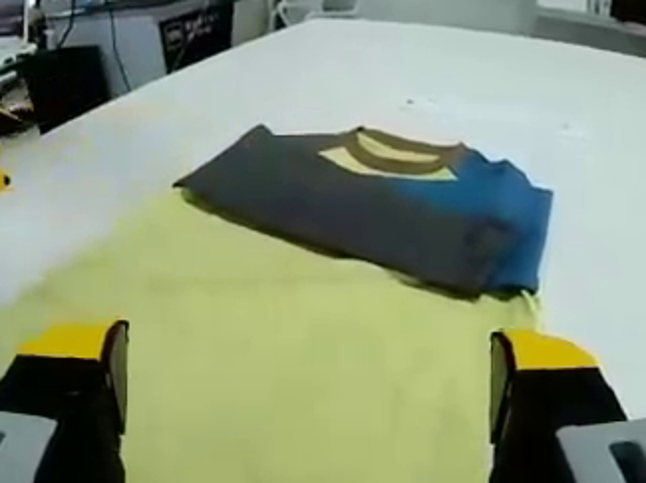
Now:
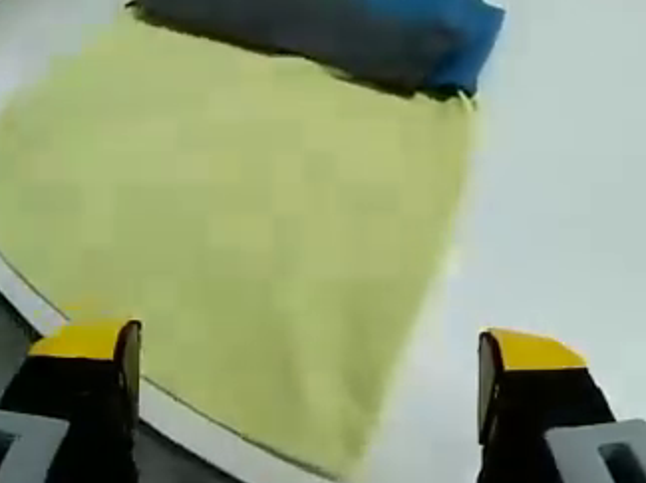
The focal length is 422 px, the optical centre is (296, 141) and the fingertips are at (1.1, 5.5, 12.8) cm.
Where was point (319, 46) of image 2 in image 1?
[380, 248]
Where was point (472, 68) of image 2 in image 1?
[530, 263]
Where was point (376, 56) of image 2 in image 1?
[438, 258]
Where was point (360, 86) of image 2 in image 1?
[426, 292]
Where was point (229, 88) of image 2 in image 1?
[290, 292]
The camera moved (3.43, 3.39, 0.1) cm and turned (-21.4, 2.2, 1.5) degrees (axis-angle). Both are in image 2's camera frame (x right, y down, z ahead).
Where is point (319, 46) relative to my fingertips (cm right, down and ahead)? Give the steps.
In image 1: (380, 248)
Lens distortion: too large to triangulate
Depth ~ 31.7 cm
Right of the camera ~ 1.7 cm
Down from the camera ~ -7.3 cm
From the fingertips = (right, down, depth) - fingertips = (1.7, -7.3, 31.7) - (1.1, 5.5, 12.8) = (0.6, -12.8, 18.9) cm
Is that point where the fingertips would close? no
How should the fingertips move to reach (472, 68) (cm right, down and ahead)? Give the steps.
In image 1: (530, 263)
Lens distortion: too large to triangulate
Depth ~ 27.9 cm
Right of the camera ~ 12.5 cm
Down from the camera ~ -5.2 cm
From the fingertips = (right, down, depth) - fingertips = (12.5, -5.2, 27.9) - (1.1, 5.5, 12.8) = (11.4, -10.7, 15.1) cm
Is that point where the fingertips would close? no
